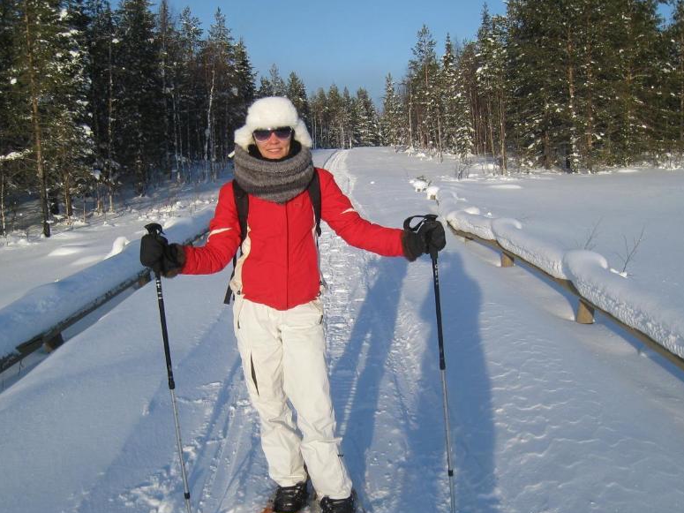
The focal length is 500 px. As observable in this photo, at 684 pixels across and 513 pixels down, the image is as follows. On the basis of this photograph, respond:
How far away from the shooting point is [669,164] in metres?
28.9

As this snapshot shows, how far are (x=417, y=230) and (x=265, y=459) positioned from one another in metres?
1.89

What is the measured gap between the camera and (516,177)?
26236mm

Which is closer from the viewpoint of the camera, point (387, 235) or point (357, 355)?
point (387, 235)

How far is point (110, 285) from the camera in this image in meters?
6.97

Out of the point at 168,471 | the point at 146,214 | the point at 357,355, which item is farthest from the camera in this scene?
the point at 146,214

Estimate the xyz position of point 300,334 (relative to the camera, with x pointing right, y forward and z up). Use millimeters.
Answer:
(-229, 2770, -431)

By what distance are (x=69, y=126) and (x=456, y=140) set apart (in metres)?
38.7

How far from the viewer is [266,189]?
2693mm

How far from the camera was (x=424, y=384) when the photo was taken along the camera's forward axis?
4477 millimetres

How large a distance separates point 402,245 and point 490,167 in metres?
32.0

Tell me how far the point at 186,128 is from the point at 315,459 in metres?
41.8

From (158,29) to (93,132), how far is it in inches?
460

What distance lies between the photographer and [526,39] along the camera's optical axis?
27.9m

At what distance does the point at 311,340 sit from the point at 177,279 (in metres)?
6.38

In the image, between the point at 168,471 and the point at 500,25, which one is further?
the point at 500,25

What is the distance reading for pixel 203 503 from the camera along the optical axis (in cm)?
295

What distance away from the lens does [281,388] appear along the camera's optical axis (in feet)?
9.45

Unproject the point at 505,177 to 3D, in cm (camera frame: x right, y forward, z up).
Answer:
(824, 2552, 394)

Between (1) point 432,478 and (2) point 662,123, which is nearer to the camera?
(1) point 432,478

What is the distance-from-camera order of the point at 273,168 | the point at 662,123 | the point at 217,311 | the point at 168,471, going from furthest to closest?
the point at 662,123 → the point at 217,311 → the point at 168,471 → the point at 273,168

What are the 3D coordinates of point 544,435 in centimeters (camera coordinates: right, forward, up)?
(139, 338, -123)

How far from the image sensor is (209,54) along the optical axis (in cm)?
3769
